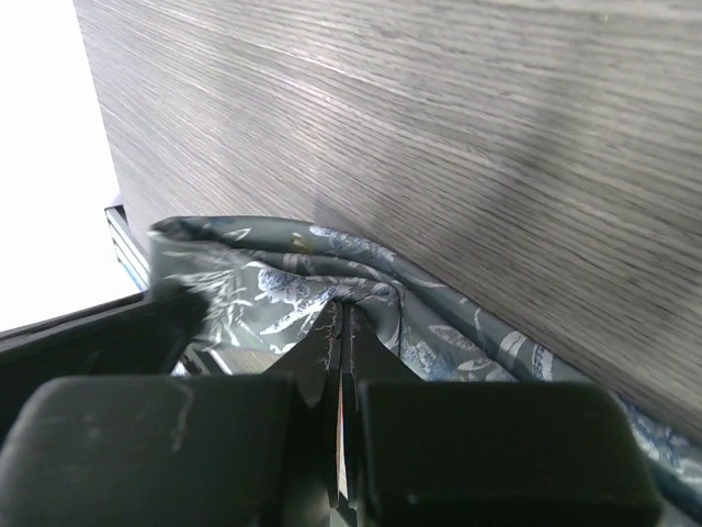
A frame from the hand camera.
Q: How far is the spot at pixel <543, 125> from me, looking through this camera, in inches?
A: 3.7 inches
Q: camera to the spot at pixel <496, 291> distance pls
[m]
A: 0.120 metres
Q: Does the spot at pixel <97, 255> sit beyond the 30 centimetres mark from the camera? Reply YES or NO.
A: YES
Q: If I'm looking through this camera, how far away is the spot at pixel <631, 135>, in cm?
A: 8.3 centimetres
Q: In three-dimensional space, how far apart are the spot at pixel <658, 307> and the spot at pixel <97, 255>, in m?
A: 0.593 metres
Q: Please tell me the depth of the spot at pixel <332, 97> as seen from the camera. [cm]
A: 14.4 centimetres
